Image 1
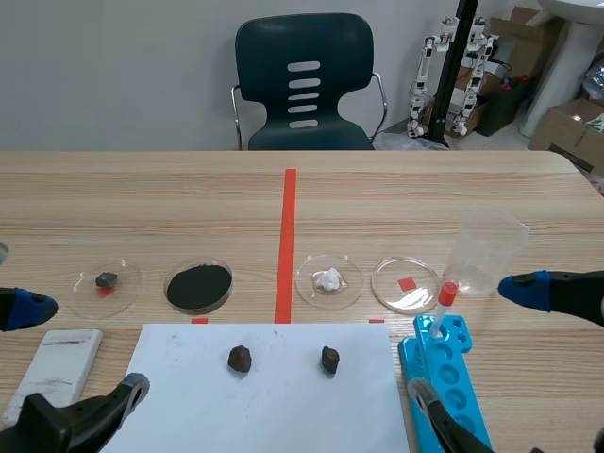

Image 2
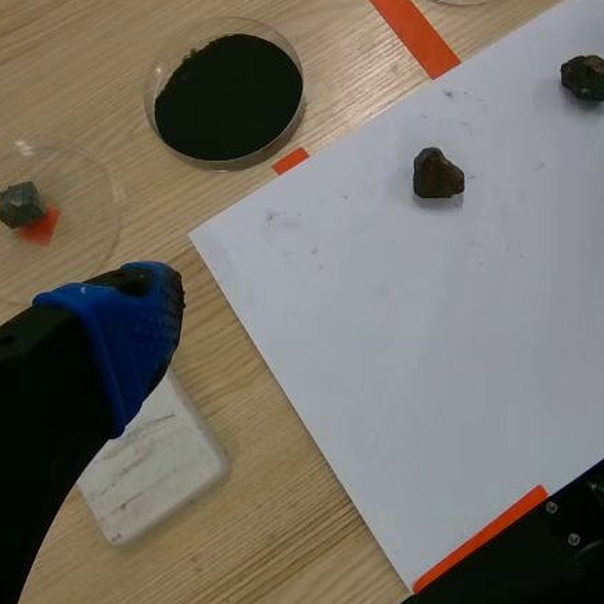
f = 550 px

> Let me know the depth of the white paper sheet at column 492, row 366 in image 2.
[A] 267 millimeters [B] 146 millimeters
[A] 267 millimeters
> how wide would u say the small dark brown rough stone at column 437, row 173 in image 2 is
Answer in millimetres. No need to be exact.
25 millimeters
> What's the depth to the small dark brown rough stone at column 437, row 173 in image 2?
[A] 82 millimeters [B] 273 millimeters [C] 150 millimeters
[B] 273 millimeters
